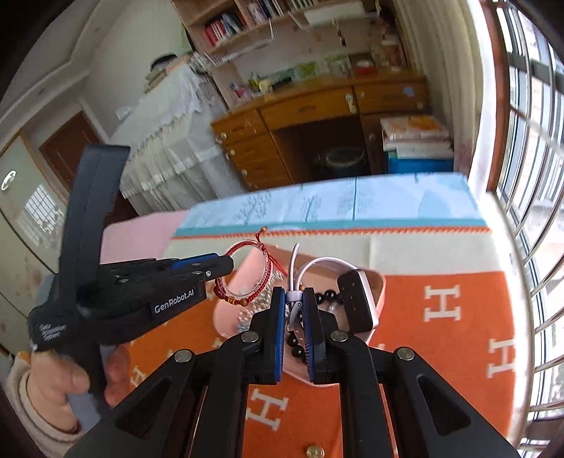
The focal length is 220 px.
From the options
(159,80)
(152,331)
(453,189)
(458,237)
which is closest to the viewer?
(458,237)

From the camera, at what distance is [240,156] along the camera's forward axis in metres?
1.26

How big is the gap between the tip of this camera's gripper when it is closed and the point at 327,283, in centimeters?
15.2

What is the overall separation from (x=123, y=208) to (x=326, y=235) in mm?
2759

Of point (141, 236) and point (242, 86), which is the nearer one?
point (141, 236)

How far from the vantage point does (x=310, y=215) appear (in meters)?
0.37

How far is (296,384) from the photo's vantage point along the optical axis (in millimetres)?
204

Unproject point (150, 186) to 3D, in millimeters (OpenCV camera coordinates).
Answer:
(-1216, -471, 1536)

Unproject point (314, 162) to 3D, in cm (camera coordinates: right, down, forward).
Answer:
(15.3, -51.4, 134.8)

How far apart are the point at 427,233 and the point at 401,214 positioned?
5.5cm

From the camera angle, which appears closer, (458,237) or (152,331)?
(458,237)

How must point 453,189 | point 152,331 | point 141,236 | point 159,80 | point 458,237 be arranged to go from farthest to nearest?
point 159,80, point 141,236, point 152,331, point 453,189, point 458,237

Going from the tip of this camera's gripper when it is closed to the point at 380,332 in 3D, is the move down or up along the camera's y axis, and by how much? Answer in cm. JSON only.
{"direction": "down", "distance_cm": 6.4}

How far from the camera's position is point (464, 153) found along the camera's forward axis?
452mm

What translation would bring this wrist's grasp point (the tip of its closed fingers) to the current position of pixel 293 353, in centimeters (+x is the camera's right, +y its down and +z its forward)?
(0.1, 8.9, 9.1)

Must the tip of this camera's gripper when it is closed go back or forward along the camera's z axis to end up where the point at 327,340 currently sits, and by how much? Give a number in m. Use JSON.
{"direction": "back", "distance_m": 0.052}

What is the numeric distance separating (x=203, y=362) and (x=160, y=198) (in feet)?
6.42

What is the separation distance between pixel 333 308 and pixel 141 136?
6.297ft

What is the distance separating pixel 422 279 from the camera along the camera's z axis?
22.6cm

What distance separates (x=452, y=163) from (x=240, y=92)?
138.5 centimetres

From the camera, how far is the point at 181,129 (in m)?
1.13

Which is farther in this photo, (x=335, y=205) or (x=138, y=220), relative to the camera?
(x=138, y=220)

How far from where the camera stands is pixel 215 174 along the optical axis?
4.417ft

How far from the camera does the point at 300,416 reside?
0.18 m

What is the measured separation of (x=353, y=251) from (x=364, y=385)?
0.823 feet

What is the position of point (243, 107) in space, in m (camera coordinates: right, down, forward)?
(-0.277, -0.776, 1.056)

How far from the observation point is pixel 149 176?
1461mm
